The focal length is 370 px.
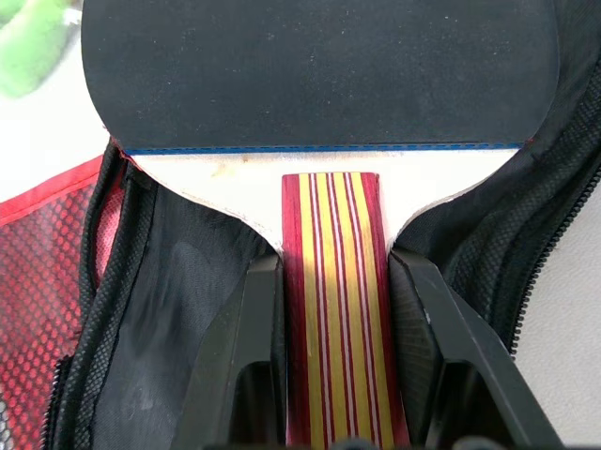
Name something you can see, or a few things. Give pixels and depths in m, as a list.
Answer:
- table tennis paddle (315,70): 0.103 m

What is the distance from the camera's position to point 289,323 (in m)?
0.081

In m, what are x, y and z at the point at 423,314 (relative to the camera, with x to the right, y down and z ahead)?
(0.023, 0.016, 0.065)

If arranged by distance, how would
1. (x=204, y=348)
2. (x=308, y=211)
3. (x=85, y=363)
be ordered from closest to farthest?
(x=204, y=348), (x=308, y=211), (x=85, y=363)

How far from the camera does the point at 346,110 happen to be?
0.101 meters

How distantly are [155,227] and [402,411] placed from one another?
0.103 metres

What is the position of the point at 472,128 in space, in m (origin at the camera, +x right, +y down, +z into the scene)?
(0.048, -0.026, 0.099)

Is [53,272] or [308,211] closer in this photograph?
[308,211]

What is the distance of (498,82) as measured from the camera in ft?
0.336

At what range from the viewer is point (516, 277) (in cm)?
10.8

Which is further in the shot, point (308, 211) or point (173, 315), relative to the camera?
point (173, 315)

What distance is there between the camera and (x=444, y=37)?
0.342 feet

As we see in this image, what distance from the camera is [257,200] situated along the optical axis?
0.095m

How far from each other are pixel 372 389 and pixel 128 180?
0.113 meters

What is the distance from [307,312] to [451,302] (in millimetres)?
29

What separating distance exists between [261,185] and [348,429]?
0.060 metres

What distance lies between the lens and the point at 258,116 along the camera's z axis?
0.331ft

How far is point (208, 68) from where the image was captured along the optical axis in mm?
104
